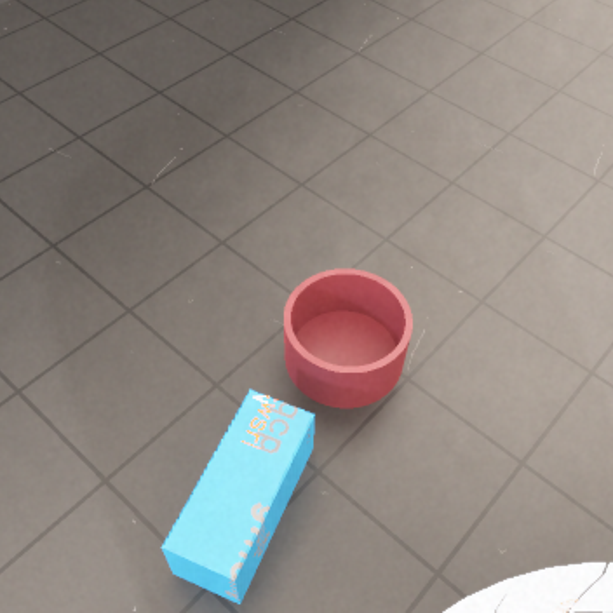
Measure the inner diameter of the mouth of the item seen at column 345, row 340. 1.9 in
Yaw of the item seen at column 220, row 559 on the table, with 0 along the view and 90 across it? 22°
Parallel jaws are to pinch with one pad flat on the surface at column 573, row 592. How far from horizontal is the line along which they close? 5°
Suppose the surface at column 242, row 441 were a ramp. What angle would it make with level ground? 0°
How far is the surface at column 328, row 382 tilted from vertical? 1°
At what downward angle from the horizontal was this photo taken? 53°
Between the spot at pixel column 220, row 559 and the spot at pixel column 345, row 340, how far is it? 4.7 in
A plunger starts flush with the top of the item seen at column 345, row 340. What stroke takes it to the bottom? 1.0 in
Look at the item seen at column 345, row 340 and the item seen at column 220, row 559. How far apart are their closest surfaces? 0.8 in
